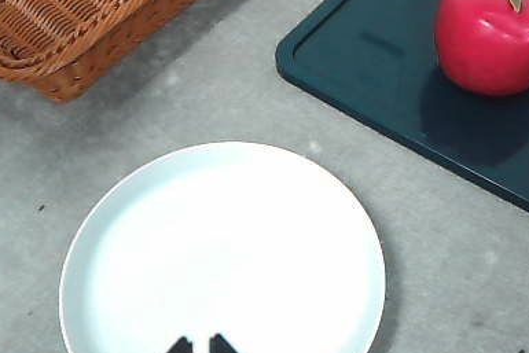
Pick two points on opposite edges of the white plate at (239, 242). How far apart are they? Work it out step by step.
Real size ≈ 18.6 cm
Edge pixels: (63, 326), (379, 249)
Apparent size = sqrt((379 - 63)^2 + (326 - 249)^2) = 325 px
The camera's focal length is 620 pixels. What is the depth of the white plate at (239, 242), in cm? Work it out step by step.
Distance from the camera = focal length * real size / apparent size = 620 * 18.6 / 325 = 35.5 cm
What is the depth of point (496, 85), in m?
0.372
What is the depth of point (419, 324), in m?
0.334
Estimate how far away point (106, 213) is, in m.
0.394
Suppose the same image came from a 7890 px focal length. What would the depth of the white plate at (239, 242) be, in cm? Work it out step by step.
Distance from the camera = focal length * real size / apparent size = 7890 * 18.6 / 325 = 451.6 cm
